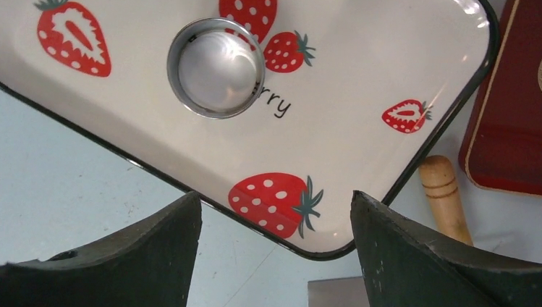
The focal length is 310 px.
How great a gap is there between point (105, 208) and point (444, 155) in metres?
0.317

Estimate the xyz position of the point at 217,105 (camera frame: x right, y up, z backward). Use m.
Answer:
(-0.044, 0.040, -0.261)

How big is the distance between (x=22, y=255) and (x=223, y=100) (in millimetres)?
231

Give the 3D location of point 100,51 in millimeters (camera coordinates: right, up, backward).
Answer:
(-134, 80, -247)

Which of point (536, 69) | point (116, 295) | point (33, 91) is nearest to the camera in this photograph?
point (116, 295)

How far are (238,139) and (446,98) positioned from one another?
0.620 ft

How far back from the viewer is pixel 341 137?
0.915ft

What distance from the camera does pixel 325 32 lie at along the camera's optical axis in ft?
0.849

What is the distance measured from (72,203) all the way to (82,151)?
4.9 centimetres

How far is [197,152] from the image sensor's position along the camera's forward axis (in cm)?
27.1

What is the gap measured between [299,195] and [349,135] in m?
0.071

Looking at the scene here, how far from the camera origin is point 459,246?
80 millimetres

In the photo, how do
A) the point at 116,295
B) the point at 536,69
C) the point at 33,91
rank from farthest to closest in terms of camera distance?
the point at 536,69 → the point at 33,91 → the point at 116,295

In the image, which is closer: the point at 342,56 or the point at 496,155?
the point at 342,56

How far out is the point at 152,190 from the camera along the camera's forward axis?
10.86 inches

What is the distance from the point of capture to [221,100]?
10.22 inches

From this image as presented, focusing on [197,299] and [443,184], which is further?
[197,299]

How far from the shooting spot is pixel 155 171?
0.264 metres

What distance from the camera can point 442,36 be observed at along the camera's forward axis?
0.266 metres

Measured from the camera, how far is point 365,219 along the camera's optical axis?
12.3 cm

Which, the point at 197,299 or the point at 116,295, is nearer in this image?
the point at 116,295

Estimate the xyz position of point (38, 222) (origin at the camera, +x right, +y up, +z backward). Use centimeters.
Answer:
(-20.5, -6.1, -27.4)

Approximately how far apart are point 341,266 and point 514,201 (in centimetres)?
19.0
